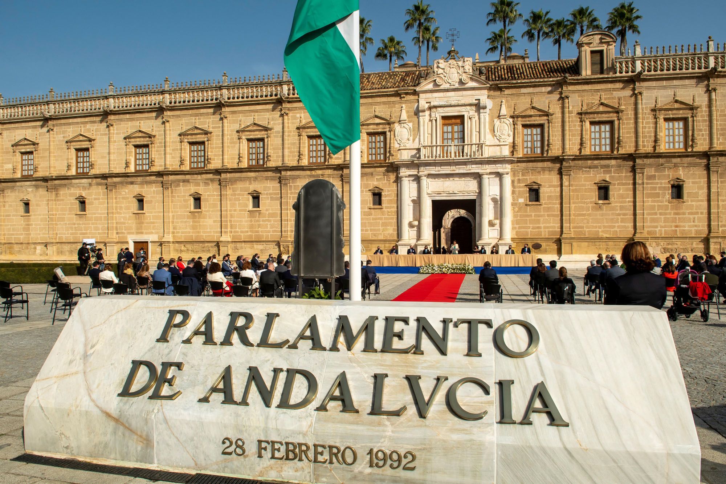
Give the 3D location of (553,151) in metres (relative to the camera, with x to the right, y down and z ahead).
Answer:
(10.10, -4.80, 25.62)

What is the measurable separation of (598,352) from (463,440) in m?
0.99

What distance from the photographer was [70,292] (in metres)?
9.88

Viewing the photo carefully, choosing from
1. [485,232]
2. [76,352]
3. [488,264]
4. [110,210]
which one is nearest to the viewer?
[76,352]

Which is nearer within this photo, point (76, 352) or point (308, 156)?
point (76, 352)

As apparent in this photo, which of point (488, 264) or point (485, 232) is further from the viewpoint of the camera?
point (485, 232)

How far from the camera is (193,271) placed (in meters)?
12.1

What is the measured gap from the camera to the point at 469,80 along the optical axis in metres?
26.1

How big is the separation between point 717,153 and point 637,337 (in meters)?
26.7

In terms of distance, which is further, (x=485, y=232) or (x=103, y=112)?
(x=103, y=112)

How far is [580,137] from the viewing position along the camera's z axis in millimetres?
25453

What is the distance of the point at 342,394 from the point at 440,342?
73 cm

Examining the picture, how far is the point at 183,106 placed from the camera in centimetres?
2978

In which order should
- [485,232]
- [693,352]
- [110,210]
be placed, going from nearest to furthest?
1. [693,352]
2. [485,232]
3. [110,210]

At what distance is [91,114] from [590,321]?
34.9 m

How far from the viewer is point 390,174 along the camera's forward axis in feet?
88.9

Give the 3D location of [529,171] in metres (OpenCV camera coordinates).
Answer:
(8.88, -3.76, 25.73)

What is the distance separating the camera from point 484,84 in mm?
25859

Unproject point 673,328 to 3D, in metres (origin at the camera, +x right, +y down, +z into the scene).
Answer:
(5.76, 1.59, 8.94)

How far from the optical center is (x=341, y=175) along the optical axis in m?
27.6

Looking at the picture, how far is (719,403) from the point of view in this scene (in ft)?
15.4

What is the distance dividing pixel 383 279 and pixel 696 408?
15.6 meters

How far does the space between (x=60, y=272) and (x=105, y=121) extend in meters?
22.7
